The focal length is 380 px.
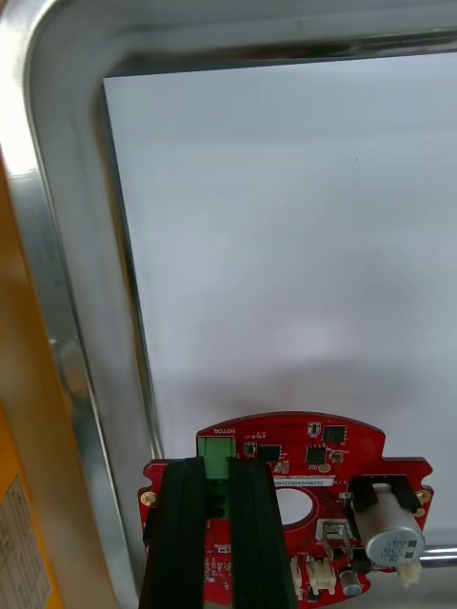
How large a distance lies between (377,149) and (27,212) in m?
0.111

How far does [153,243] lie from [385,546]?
0.116 m

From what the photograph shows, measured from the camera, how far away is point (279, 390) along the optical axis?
0.153 m

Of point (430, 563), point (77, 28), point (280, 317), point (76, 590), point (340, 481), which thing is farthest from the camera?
point (76, 590)

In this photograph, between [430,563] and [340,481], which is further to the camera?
[430,563]

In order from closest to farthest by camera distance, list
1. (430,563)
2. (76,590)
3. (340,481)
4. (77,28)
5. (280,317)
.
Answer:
(77,28)
(340,481)
(280,317)
(430,563)
(76,590)

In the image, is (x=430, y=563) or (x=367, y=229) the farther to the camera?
(x=430, y=563)

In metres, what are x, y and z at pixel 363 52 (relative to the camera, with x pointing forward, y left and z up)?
(0.114, -0.044, 0.075)

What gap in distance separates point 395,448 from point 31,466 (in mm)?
163

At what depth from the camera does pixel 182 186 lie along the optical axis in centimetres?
12.7

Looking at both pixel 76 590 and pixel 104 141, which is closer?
pixel 104 141

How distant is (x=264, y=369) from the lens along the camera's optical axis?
0.150 m

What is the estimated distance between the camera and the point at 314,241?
13.3cm

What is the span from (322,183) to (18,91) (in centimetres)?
9.3

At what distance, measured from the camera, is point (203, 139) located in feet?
0.401

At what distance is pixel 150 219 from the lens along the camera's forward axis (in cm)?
13.0

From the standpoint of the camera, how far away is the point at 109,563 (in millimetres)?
148

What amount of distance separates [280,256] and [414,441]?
0.104 metres

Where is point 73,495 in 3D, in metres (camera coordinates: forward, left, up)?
(0.174, 0.068, -0.094)

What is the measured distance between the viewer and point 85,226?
0.116 metres

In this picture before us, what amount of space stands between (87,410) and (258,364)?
0.215ft

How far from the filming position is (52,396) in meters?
0.156

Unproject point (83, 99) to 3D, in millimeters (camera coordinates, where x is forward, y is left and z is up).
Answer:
(111, 41, 59)
